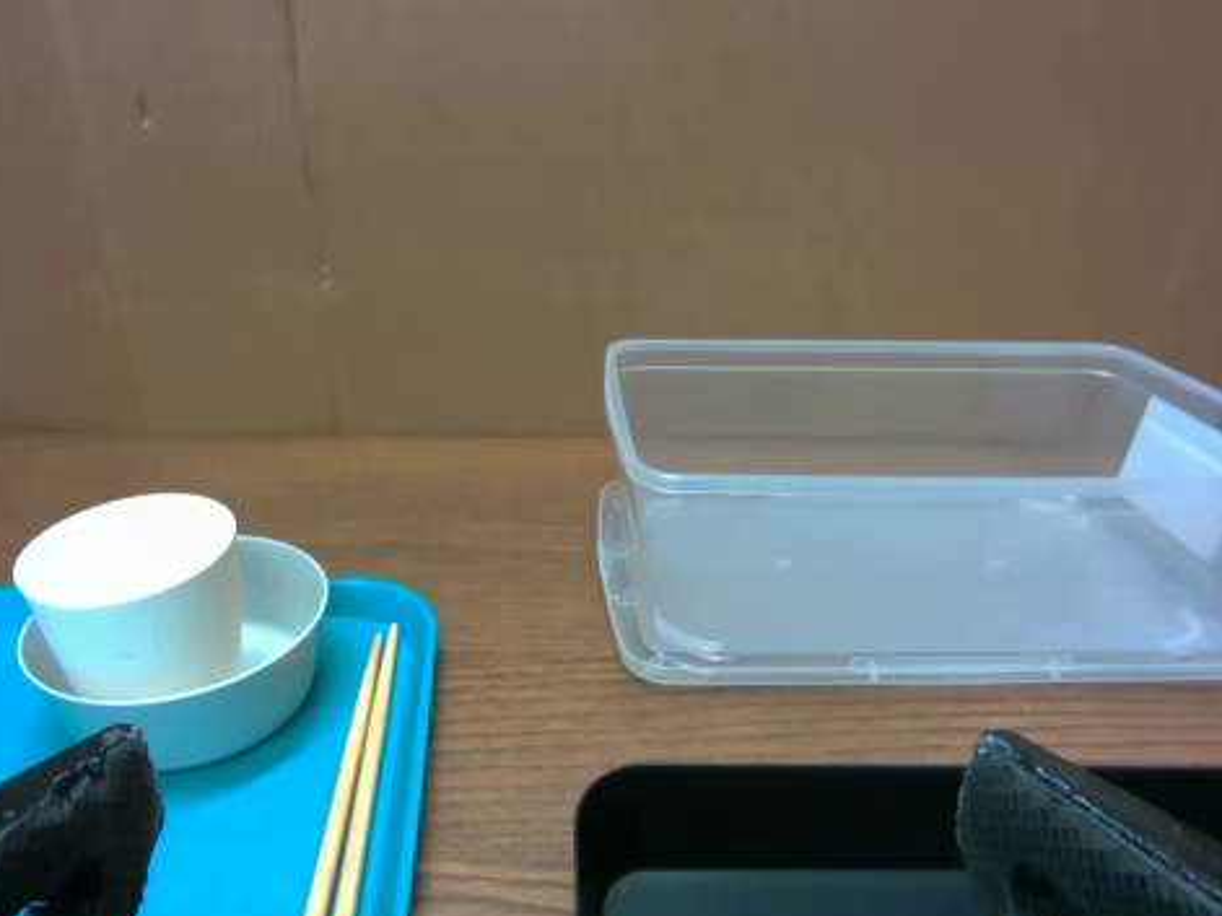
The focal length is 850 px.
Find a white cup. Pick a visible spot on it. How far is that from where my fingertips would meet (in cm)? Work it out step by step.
Where the fingertips would meet: pixel (553, 773), depth ≈ 9.5 cm
White cup: pixel (128, 572), depth ≈ 31.5 cm
Forward = object depth − fingertip depth = 31.5 − 9.5 = 22.0 cm
Right of the fingertips ≈ -16.0 cm
Down from the fingertips ≈ 0.6 cm
Total distance = √(forward² + right² + down²) = √(22.0² + (-16.0)² + 0.6²) = 27.2 cm
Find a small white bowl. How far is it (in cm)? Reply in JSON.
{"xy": [208, 722], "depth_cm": 32.1}
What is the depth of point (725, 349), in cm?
48.8
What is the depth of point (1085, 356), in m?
0.498
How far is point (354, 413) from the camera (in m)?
0.636
